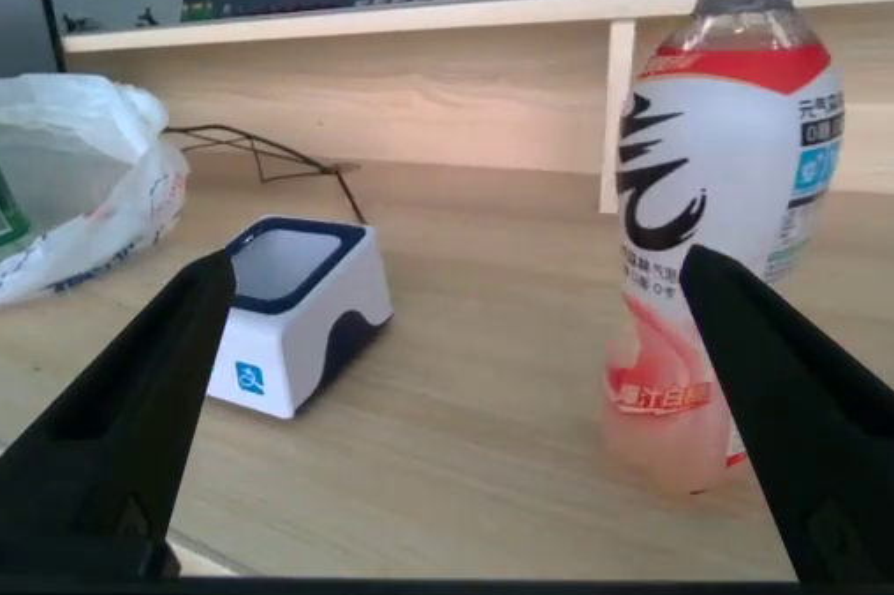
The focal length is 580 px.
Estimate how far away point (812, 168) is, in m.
0.16
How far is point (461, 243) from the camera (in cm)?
44.9
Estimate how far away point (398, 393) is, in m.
0.30
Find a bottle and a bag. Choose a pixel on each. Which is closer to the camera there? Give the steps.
Bottle: pixel (732, 120), depth ≈ 15.6 cm
Bag: pixel (95, 175), depth ≈ 61.0 cm
Depths: 15.6 < 61.0
Closer: bottle
